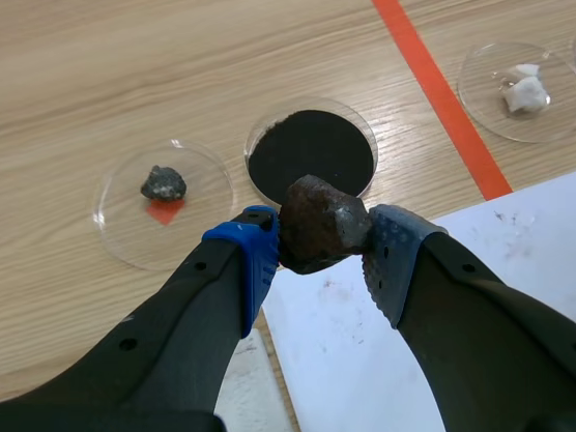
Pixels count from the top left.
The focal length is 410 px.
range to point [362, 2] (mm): 343
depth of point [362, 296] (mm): 244
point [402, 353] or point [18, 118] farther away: point [18, 118]
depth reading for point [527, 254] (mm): 251
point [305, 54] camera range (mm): 322
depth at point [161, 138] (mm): 295
